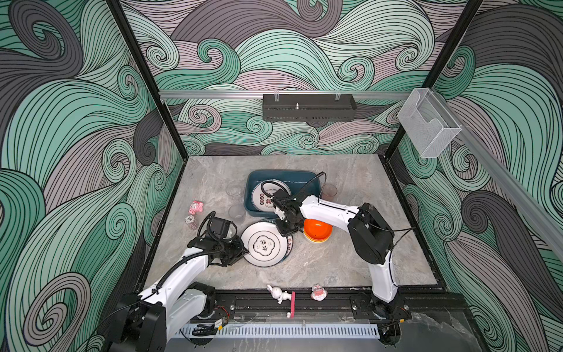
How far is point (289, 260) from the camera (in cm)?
86.0
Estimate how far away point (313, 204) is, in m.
0.640
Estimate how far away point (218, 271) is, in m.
0.833
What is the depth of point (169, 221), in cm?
97.3
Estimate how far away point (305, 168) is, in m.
1.197
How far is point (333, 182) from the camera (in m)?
1.129
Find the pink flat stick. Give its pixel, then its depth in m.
(293, 294), 0.739 m
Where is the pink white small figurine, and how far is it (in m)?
(318, 293), 0.749 m
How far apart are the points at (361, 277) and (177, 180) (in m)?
1.025
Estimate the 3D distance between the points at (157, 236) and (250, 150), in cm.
64.2
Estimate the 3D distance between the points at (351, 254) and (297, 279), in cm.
24.8
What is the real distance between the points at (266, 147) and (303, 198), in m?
0.636
